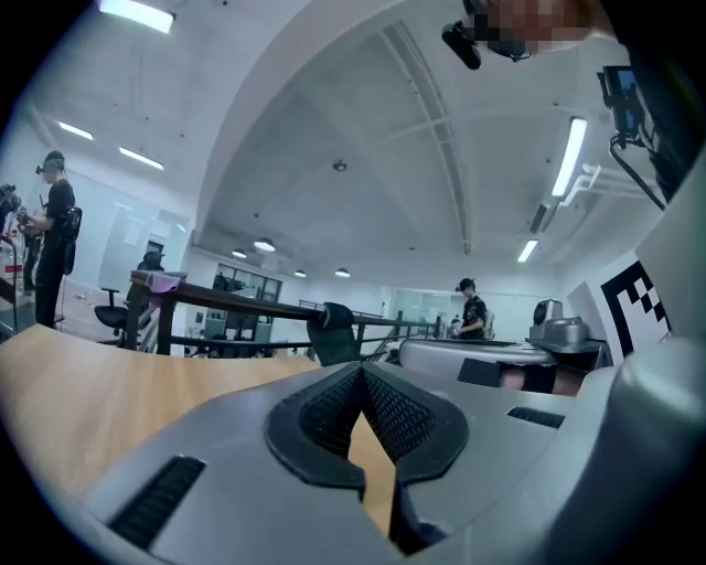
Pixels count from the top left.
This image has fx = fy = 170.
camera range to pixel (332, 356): 0.93 metres.
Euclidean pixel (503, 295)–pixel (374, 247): 4.27 metres.
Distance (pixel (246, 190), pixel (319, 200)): 1.81 metres.
